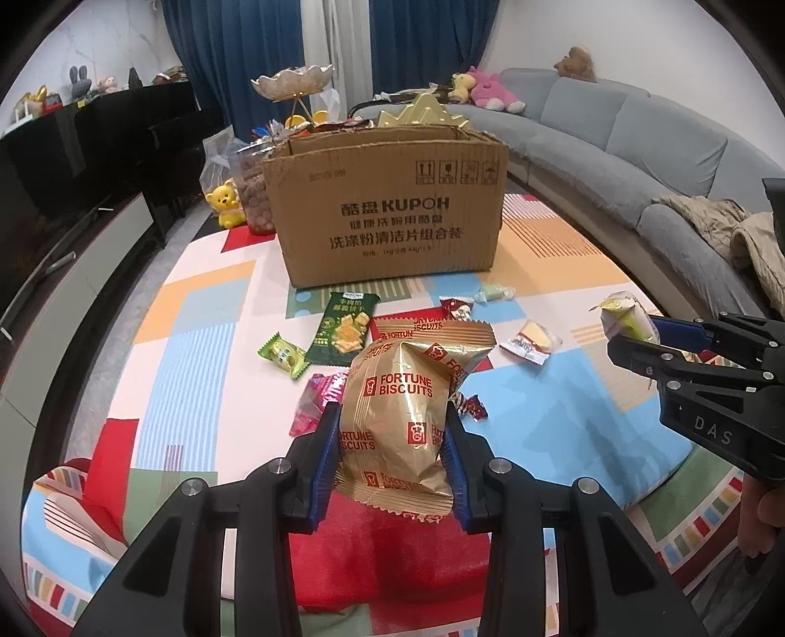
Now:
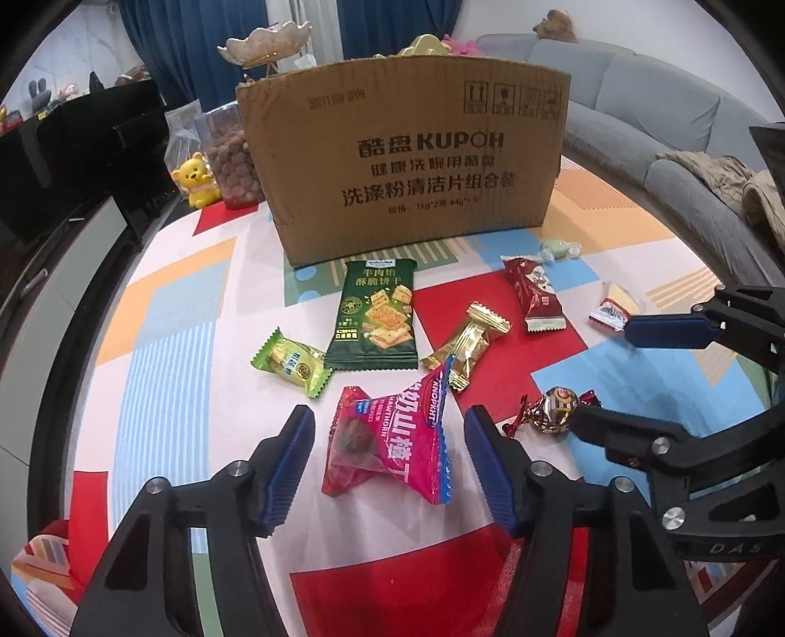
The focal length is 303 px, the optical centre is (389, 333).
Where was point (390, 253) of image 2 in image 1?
[364, 285]
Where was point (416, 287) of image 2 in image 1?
[375, 314]
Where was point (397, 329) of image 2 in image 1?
[353, 341]
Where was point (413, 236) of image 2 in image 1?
[381, 274]
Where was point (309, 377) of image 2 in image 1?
[294, 365]
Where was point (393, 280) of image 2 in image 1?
[359, 308]
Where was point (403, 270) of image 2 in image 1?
[367, 302]
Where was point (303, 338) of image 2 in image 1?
[294, 341]
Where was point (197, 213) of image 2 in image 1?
[225, 233]
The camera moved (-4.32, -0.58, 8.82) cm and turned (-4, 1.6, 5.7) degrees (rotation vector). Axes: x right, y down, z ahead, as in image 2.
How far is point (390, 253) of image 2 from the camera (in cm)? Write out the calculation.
Same point in image 1: (364, 285)
Lens distortion: small
With the camera's turn undone = (364, 285) rotated by (4, -1.6, -5.7) degrees = (349, 266)
Disparity in x = 349 - 390 = -41 px
Pixels from centre = 349 - 389 = -40 px
Depth = (focal length × move right - pixels from centre × move ahead) / disparity = (303 × (-4.32) - (-40) × 8.82) / (-41) = (-1308.96 - (-352.8)) / (-41) = -956.16 / (-41) = 23.3 cm
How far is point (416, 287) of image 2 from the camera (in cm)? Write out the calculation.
Same point in image 1: (375, 314)
Lens distortion: small
With the camera's turn undone = (375, 314) rotated by (4, -1.6, -5.7) degrees = (364, 295)
Disparity in x = 364 - 416 = -52 px
Pixels from centre = 364 - 389 = -25 px
Depth = (focal length × move right - pixels from centre × move ahead) / disparity = (303 × (-4.32) - (-25) × 8.82) / (-52) = (-1308.96 - (-220.5)) / (-52) = -1088.46 / (-52) = 20.9 cm
